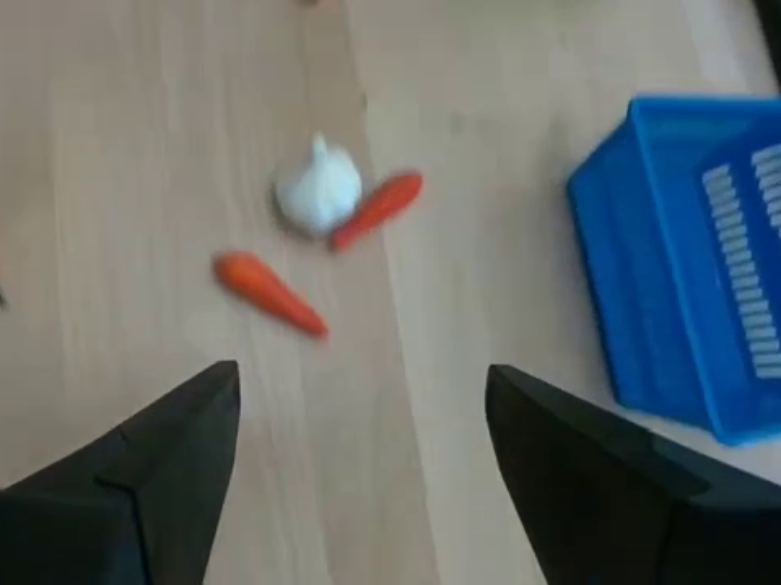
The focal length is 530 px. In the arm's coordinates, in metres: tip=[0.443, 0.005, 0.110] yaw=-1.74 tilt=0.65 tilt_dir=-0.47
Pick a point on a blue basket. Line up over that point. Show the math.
Blue basket: pixel (702, 189)
Where the gripper would land: (277, 408)
Error right in the picture ≈ 0.241 m
Error up in the picture ≈ 0.125 m
Picture right, in the arm's axes = (cos(yaw), sin(yaw)) = (cos(-1.74), sin(-1.74)) = (-0.168, -0.986)
Picture up, in the arm's axes = (-sin(yaw), cos(yaw)) = (0.986, -0.168)
Move = error right · picture right + error up · picture up = 0.241 · (-0.168, -0.986) + 0.125 · (0.986, -0.168) = (0.083, -0.259) m
Goal = tip + move = (0.443, 0.005) + (0.083, -0.259) = (0.526, -0.254) m
Length of the move = √(0.083² + (-0.259)²) = 0.272 m
Lined up before the move (within 0.02 m)? 0.272 ≥ 0.02, so no
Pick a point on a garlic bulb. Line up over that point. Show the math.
Garlic bulb: pixel (319, 194)
Where the gripper would land: (277, 408)
Error right in the picture ≈ 0.010 m
Error up in the picture ≈ 0.085 m
Picture right, in the arm's axes = (cos(yaw), sin(yaw)) = (cos(-1.74), sin(-1.74)) = (-0.168, -0.986)
Picture up, in the arm's axes = (-sin(yaw), cos(yaw)) = (0.986, -0.168)
Move = error right · picture right + error up · picture up = 0.010 · (-0.168, -0.986) + 0.085 · (0.986, -0.168) = (0.082, -0.024) m
Goal = tip + move = (0.443, 0.005) + (0.082, -0.024) = (0.525, -0.019) m
Length of the move = √(0.082² + (-0.024)²) = 0.085 m
Lined up before the move (within 0.02 m)? 0.085 ≥ 0.02, so no
